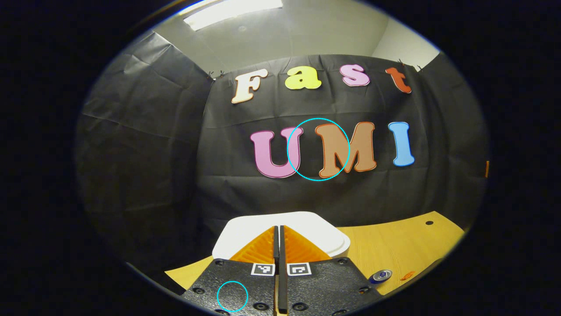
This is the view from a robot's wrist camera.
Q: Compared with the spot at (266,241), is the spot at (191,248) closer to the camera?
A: no
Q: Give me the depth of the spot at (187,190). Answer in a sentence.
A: The camera is separated from the spot at (187,190) by 68.4 cm.
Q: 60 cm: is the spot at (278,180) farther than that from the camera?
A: yes
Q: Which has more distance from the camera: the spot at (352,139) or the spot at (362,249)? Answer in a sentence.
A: Comparing the spot at (362,249) with the spot at (352,139), the object at greater depth is the spot at (352,139).
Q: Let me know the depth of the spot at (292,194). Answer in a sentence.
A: As far as I can tell, the spot at (292,194) is 69.7 cm from the camera.
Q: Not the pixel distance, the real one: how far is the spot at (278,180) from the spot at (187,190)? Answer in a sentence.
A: The actual distance between the spot at (278,180) and the spot at (187,190) is close to 56.0 cm.
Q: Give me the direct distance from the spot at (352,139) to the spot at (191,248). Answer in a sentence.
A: The actual distance between the spot at (352,139) and the spot at (191,248) is close to 119.1 cm.
